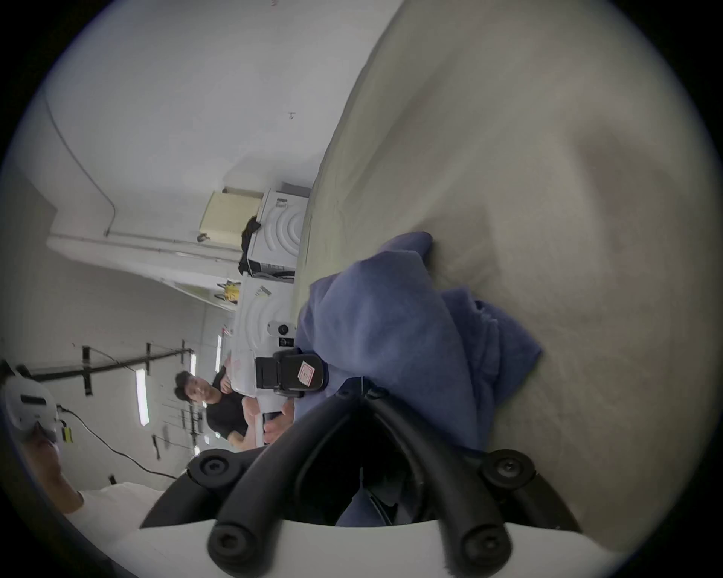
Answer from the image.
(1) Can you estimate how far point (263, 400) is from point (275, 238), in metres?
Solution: Roughly 1.250 metres.
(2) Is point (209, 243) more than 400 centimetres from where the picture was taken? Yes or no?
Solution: No
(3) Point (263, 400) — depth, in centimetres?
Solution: Roughly 24.2 centimetres from the viewpoint.
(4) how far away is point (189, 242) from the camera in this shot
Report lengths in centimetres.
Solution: Estimated at 179.9 centimetres.
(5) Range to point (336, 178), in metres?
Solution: The camera is 0.455 metres from point (336, 178).
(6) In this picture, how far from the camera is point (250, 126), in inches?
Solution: 35.6 inches, roughly.
